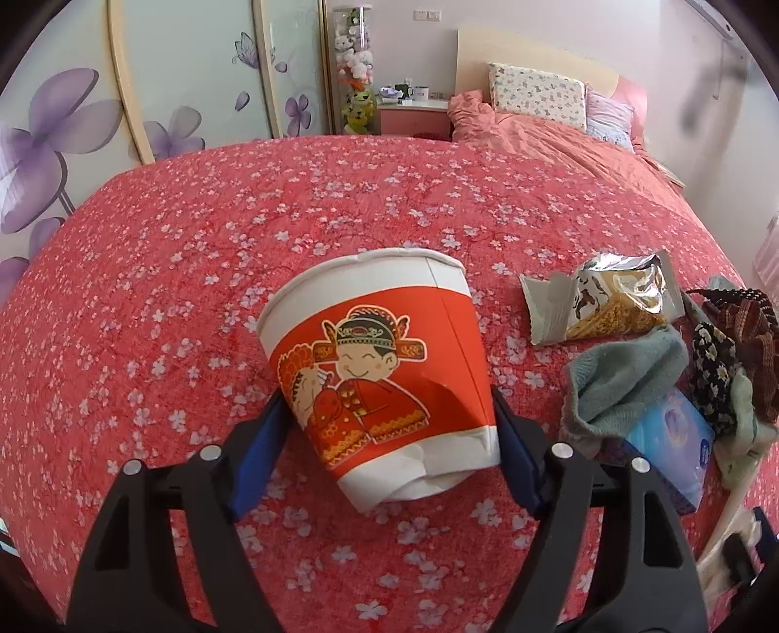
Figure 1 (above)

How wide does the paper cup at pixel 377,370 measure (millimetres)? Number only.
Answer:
68
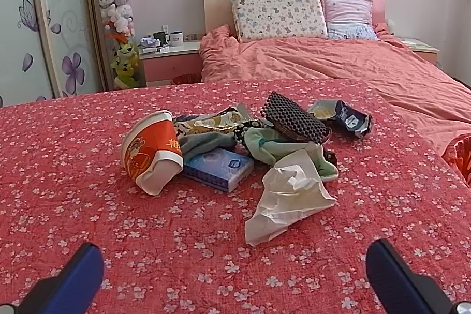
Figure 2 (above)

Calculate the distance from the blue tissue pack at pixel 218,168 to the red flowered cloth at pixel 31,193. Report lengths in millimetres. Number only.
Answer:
252
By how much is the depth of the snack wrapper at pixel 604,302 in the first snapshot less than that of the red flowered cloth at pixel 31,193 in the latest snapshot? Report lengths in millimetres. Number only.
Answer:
222
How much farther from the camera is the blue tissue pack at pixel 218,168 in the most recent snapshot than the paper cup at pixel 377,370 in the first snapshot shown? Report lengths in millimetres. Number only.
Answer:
277
